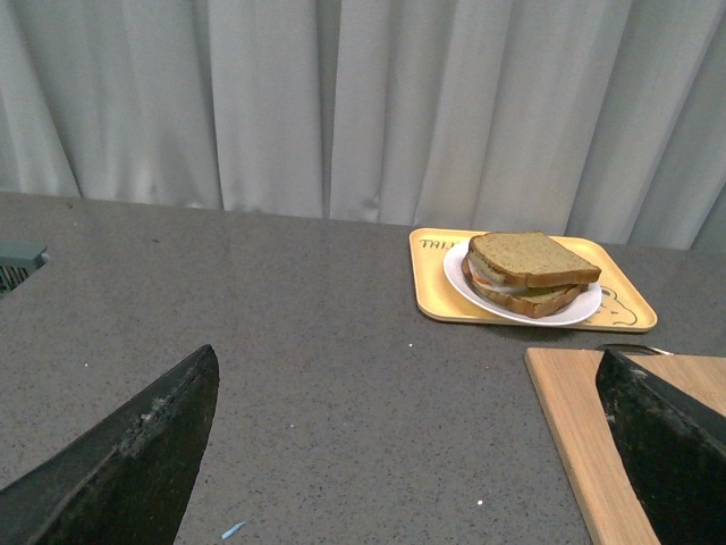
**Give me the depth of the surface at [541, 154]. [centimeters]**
68.9

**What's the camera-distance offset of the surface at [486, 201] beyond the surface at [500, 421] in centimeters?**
31.5

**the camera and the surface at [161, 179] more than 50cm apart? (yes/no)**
Yes

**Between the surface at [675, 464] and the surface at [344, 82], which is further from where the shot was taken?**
surface at [344, 82]

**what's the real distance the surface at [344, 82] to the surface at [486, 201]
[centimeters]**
29.1

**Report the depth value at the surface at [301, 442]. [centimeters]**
39.5

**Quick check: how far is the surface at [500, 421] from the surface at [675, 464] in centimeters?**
36.9

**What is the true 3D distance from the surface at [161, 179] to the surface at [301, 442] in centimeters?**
55.4

